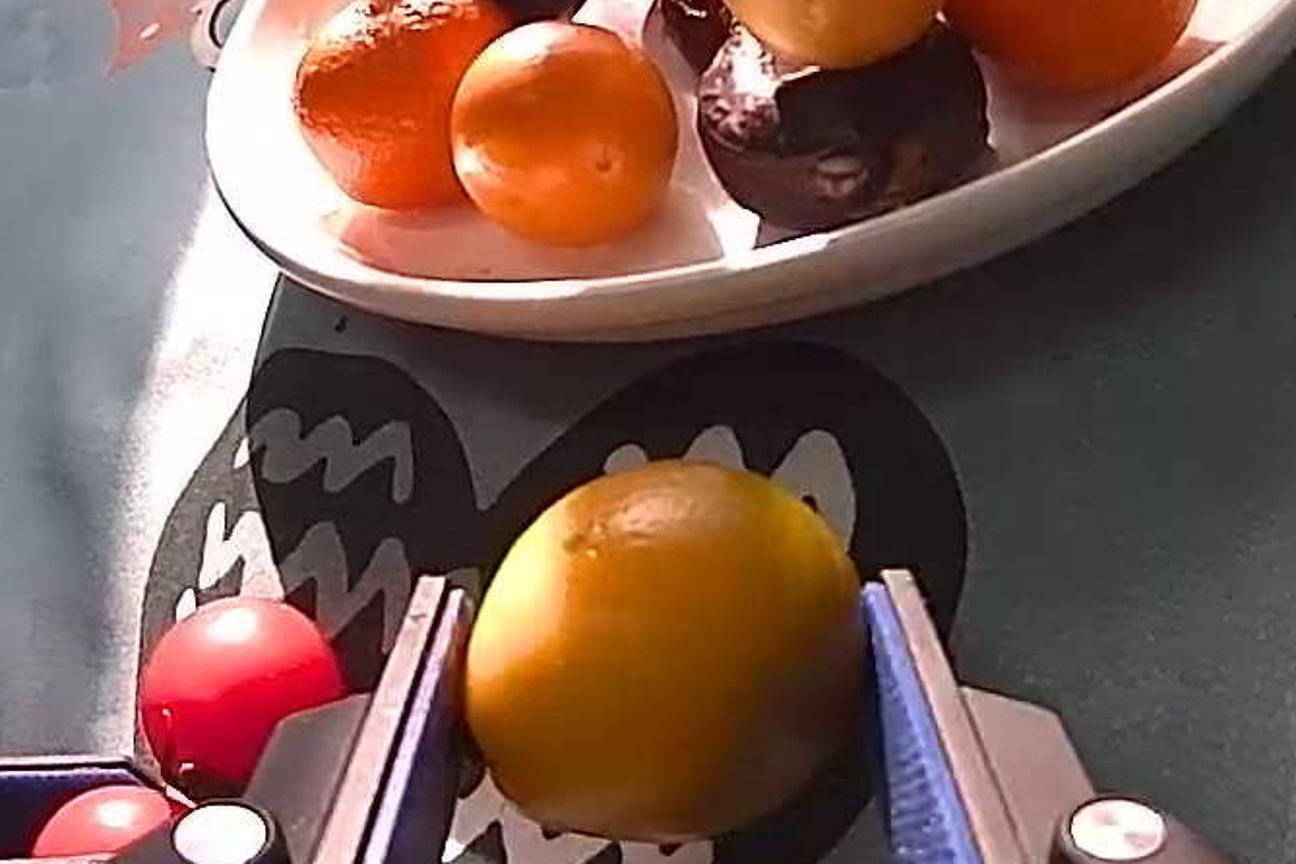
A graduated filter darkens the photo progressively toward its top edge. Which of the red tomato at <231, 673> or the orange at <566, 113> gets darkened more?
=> The orange
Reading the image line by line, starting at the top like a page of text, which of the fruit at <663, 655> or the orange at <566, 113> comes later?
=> The fruit
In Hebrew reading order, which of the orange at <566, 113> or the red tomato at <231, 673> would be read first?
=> The orange
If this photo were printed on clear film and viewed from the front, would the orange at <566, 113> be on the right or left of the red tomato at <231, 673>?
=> Right
